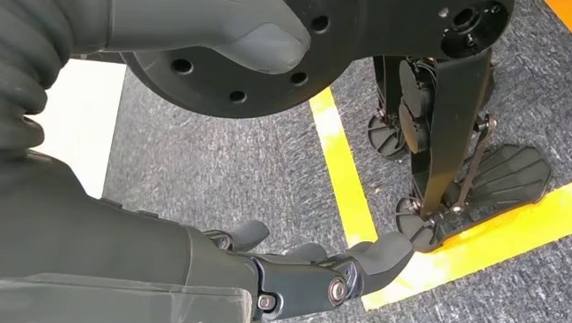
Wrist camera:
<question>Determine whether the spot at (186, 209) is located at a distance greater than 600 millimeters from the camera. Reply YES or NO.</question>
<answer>YES</answer>
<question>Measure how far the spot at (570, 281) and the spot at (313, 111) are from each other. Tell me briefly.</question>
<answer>Approximately 605 millimeters.</answer>
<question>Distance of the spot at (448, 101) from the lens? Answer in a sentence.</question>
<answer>It's about 338 millimeters away.</answer>
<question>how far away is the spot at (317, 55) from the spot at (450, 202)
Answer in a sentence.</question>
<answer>My estimate is 444 millimeters.</answer>
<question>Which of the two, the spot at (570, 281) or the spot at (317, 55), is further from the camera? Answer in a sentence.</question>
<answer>My answer is the spot at (570, 281).</answer>
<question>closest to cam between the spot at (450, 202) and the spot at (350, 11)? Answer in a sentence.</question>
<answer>The spot at (350, 11) is closer to the camera.</answer>
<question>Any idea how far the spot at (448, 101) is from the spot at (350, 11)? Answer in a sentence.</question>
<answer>The distance is about 200 millimeters.</answer>
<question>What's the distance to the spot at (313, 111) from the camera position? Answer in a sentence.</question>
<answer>The spot at (313, 111) sits about 922 millimeters away.</answer>
